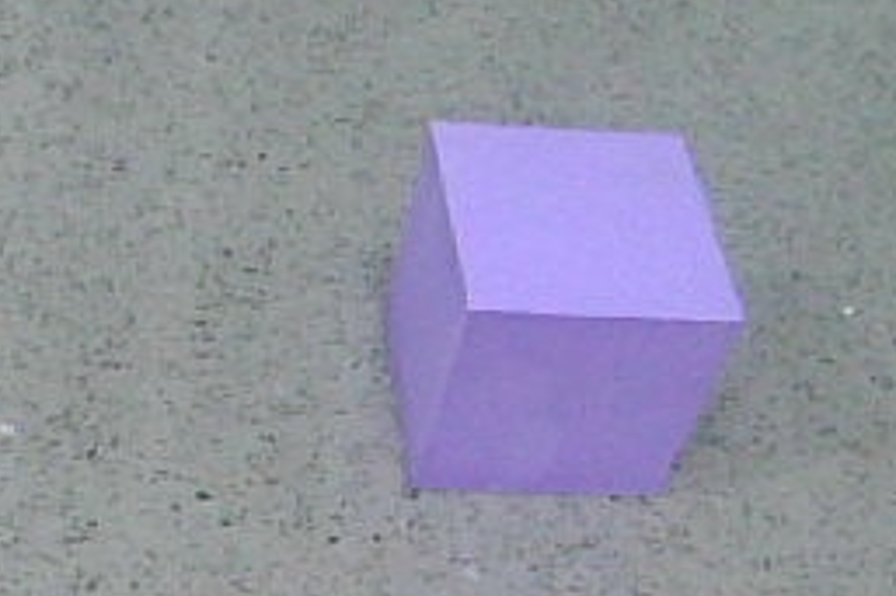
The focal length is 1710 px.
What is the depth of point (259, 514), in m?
0.391
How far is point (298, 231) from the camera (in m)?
0.452
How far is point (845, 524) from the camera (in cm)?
41.1
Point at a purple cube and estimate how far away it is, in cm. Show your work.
Position in the image: (566, 304)
Edges: (557, 490), (575, 131)
Span in the image = √((575 − 557)² + (490 − 131)²) = 359 px
Actual span ≈ 8.2 cm
Depth = focal length × actual span / span in the image = 1710 × 8.2 / 359 = 39.1 cm
